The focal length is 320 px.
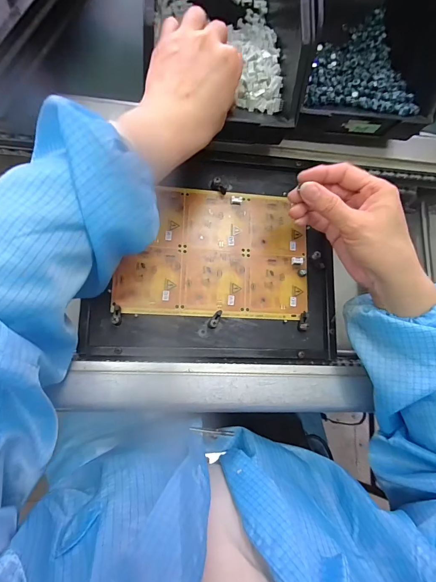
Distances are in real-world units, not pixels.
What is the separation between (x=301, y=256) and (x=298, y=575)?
0.924 ft

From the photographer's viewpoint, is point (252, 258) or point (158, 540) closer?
point (158, 540)

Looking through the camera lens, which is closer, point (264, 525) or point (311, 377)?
point (264, 525)

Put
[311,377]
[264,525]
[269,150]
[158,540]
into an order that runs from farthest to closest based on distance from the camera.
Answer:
[269,150] > [311,377] > [264,525] > [158,540]

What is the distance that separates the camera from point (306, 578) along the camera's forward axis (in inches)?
7.94

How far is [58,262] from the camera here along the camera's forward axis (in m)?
0.219

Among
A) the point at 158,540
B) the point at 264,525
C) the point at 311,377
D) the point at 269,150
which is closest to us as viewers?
the point at 158,540

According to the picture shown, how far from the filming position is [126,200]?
223 mm

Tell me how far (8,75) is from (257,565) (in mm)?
450

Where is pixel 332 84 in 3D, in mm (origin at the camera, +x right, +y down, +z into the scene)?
(126, -227, 358)

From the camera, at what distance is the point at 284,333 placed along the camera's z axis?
352 millimetres

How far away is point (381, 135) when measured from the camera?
37.8cm

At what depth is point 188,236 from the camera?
35.6 cm

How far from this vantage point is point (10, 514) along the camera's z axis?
19.1 centimetres

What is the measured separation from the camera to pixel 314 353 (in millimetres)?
357

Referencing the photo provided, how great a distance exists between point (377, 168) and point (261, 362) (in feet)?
0.947

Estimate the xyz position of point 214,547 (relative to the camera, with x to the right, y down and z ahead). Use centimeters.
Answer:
(-0.3, 18.5, 22.8)

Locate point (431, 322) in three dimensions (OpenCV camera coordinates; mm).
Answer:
(181, 27, 274)

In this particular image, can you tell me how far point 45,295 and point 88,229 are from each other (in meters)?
0.054

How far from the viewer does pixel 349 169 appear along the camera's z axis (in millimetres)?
300

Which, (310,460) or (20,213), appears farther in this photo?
(310,460)

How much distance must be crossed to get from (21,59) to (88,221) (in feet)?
0.660

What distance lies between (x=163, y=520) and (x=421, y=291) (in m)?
0.268
